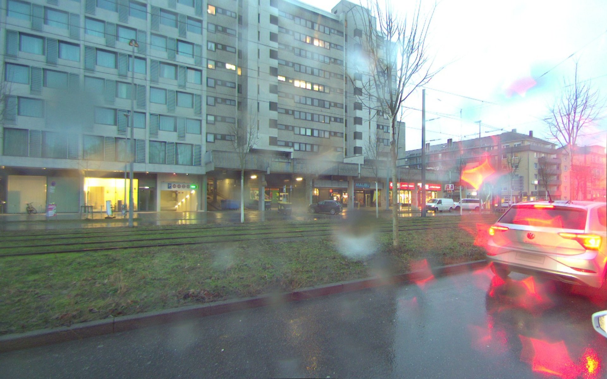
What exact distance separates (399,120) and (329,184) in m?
38.5

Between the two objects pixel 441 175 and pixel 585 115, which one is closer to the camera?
pixel 585 115

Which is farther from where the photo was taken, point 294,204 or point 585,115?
point 294,204

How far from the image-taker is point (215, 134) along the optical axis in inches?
1915

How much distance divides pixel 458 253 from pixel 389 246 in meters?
1.50

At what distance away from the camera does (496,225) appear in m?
5.53

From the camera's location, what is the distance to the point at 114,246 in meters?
7.72

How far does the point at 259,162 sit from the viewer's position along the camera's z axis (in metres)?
37.4

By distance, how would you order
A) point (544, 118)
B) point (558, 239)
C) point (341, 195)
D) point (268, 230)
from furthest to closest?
point (341, 195), point (544, 118), point (268, 230), point (558, 239)

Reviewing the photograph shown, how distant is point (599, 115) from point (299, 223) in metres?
12.7

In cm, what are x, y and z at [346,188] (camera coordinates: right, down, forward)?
(632, -45, 4842)

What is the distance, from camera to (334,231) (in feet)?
36.1

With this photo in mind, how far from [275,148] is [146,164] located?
1883 cm

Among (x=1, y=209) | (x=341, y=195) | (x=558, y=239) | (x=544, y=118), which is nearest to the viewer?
(x=558, y=239)

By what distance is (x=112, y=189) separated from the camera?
33.4 m

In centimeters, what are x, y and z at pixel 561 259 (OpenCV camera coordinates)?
(384, 97, 467)

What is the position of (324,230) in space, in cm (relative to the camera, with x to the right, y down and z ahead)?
(69, 140, 1165)

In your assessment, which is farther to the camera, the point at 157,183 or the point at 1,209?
the point at 157,183

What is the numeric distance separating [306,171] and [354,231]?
33.1 meters

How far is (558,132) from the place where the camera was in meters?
12.9

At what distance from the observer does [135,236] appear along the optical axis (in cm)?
968

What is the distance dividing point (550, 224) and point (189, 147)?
37.3 m

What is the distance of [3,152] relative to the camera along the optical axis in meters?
27.7
